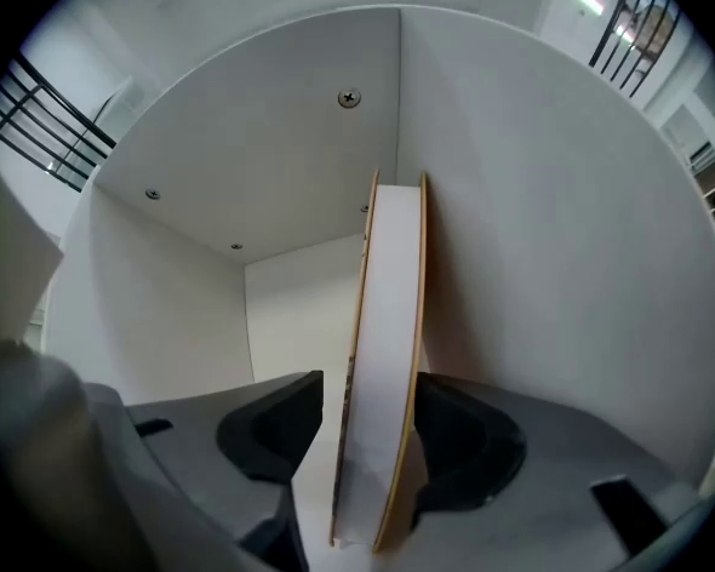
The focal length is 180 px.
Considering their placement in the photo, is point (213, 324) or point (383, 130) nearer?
point (383, 130)

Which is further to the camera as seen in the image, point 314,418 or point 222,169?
point 222,169

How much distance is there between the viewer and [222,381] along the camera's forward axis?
189 millimetres

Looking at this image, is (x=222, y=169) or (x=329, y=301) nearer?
(x=222, y=169)

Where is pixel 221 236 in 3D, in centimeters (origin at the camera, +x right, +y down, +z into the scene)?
(-17.2, -6.1, 19.7)

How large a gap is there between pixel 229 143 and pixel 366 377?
0.579 feet

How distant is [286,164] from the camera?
13.0cm

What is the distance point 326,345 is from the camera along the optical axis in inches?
9.30

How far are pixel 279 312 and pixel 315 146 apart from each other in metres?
0.215

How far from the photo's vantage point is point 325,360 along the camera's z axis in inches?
9.14

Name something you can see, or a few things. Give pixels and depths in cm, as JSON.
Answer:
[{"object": "book", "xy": [385, 336], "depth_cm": 8.5}]

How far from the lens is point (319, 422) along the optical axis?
86mm

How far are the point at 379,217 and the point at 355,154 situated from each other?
0.086 metres

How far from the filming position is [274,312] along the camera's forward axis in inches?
10.10

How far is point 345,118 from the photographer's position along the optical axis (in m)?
0.101

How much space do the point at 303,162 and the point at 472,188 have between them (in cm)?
13.3

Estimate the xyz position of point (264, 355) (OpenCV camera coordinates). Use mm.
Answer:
(-136, 102, 244)

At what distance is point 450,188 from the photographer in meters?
0.075
